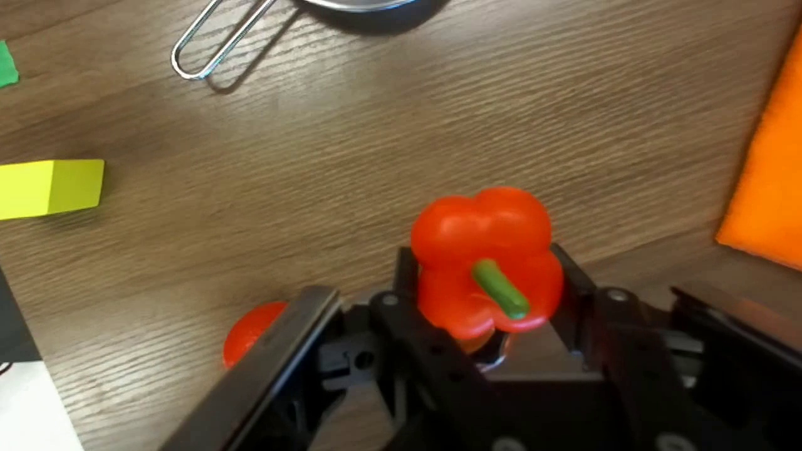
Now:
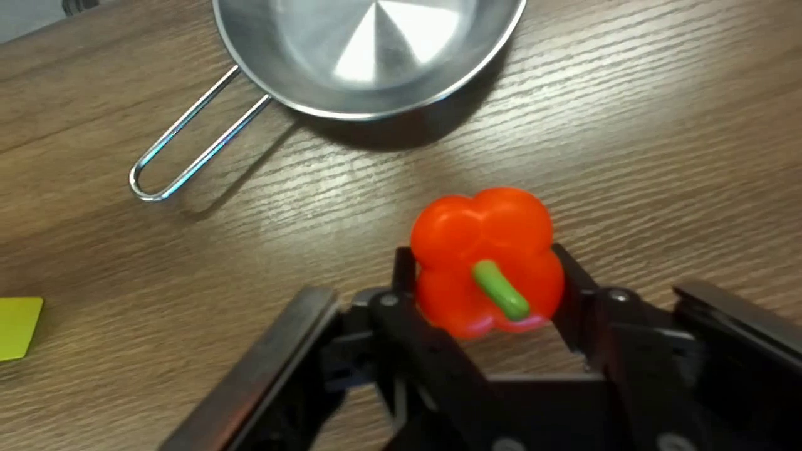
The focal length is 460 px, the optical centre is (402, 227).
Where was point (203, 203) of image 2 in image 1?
[228, 79]
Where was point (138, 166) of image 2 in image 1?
[178, 48]
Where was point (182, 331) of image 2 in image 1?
[225, 181]
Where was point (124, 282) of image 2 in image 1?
[171, 145]
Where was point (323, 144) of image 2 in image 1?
[325, 28]
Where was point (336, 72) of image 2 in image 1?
out of view
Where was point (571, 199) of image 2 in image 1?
[518, 75]
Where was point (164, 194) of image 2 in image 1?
[201, 75]
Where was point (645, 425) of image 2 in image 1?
on the gripper
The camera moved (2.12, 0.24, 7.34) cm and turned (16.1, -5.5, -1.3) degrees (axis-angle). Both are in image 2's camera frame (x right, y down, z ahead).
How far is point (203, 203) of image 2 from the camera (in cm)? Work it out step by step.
In image 1: (228, 79)
Lens distortion: small
With the camera's turn undone = (228, 79) rotated by (-16.1, 5.5, 1.3) degrees = (286, 212)
Shift in x = 286 − 203 = 83 px
Pixels from centre = 286 − 402 = -116 px
Depth = (focal length × move right − pixels from centre × move ahead) ÷ shift = (460 × 2.12 − (-116) × 7.34) ÷ 83 = (975.2 − (-851.44)) ÷ 83 = 1826.64 ÷ 83 = 22.0 cm
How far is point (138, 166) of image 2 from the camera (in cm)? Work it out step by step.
In image 1: (178, 48)
Lens distortion: small
With the camera's turn undone = (178, 48) rotated by (-16.1, 5.5, 1.3) degrees = (245, 186)
Shift in x = 245 − 138 = 107 px
Pixels from centre = 245 − 402 = -157 px
Depth = (focal length × move right − pixels from centre × move ahead) ÷ shift = (460 × 2.12 − (-157) × 7.34) ÷ 107 = (975.2 − (-1152.38)) ÷ 107 = 2127.58 ÷ 107 = 19.9 cm
